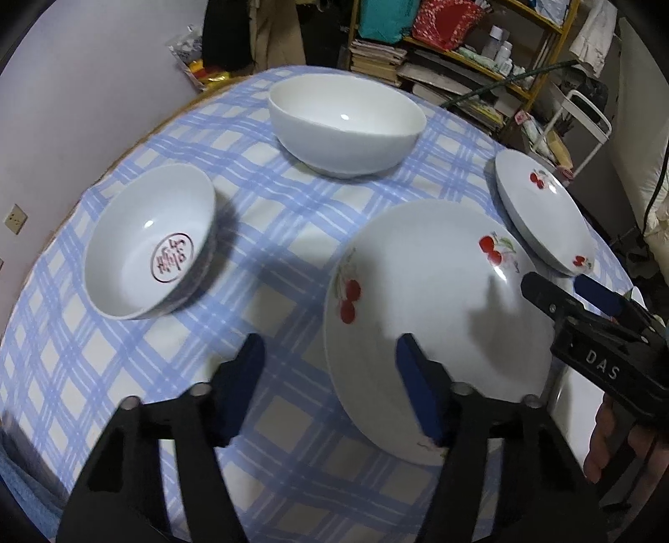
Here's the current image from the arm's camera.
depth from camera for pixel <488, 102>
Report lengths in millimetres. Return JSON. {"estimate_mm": 684}
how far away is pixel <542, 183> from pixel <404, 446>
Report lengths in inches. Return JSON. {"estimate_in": 14.6}
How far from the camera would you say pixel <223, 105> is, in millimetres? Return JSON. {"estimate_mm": 275}
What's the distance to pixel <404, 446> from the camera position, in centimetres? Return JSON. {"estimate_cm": 11.6}
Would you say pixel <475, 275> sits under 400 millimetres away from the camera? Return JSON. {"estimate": true}
